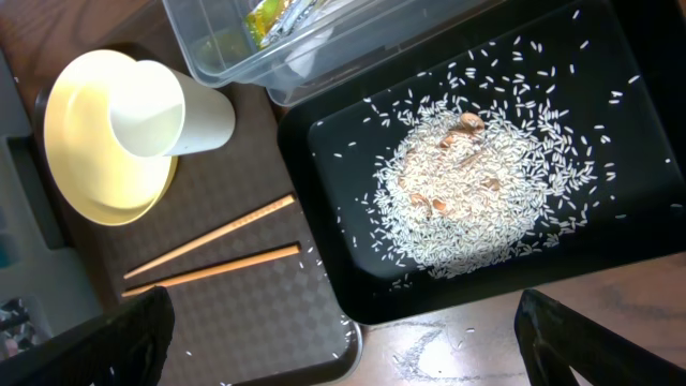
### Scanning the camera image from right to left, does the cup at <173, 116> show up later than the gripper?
Yes

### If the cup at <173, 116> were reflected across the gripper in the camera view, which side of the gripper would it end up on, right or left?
Right

